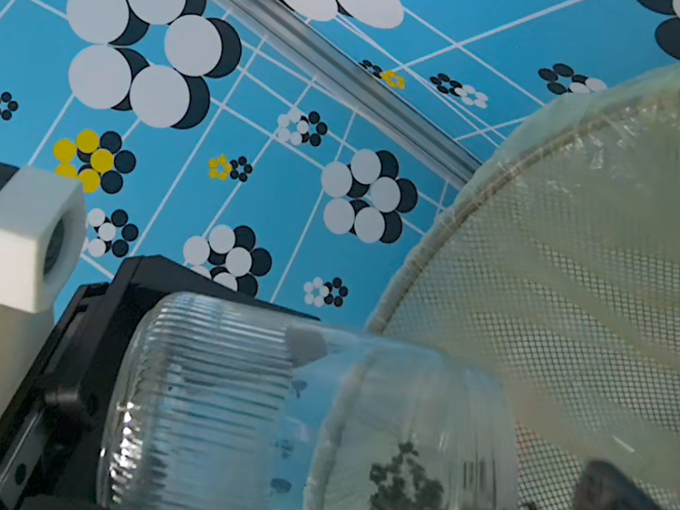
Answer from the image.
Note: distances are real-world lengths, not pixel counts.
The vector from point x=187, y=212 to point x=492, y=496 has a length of 661 mm.
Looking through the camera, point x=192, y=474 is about 197 mm away.
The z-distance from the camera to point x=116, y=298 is 247 mm.
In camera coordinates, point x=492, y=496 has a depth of 209 mm.
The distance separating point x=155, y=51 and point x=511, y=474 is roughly 711 mm.
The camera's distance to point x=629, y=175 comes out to 296 mm.
